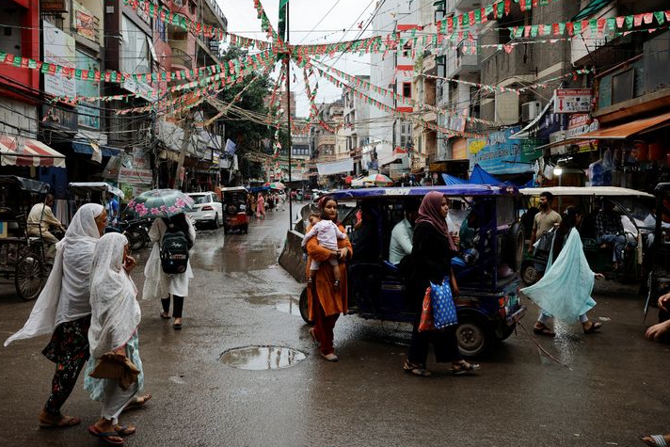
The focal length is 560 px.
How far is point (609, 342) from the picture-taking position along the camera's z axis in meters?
7.49

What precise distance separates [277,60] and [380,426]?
10.4 metres

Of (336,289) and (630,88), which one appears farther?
(630,88)

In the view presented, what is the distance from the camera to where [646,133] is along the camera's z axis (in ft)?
39.5

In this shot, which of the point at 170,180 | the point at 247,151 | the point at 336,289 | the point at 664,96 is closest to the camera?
the point at 336,289

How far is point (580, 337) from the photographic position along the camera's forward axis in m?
7.70

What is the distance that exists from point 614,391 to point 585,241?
6.79 metres

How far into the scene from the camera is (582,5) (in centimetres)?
2002

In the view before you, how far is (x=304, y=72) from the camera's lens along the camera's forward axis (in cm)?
1380

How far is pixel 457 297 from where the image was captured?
651 cm

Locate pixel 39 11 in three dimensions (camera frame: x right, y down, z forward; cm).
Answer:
(-944, -678, 1749)

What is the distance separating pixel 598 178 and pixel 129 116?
1958 centimetres

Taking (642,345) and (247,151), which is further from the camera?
(247,151)

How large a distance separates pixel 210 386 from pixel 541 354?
391 centimetres

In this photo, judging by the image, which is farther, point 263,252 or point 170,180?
point 170,180

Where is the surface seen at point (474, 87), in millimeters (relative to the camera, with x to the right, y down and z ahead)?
(7885, -7661, 31419)

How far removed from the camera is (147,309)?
360 inches

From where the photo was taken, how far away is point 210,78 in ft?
43.0

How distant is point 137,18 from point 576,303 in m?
25.1

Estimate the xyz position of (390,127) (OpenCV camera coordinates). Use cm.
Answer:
(614, -1056, 6105)

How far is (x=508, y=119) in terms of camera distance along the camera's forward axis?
993 inches

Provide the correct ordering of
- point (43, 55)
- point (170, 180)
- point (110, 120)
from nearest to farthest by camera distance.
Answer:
point (43, 55) → point (110, 120) → point (170, 180)

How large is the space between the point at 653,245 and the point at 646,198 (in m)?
4.32
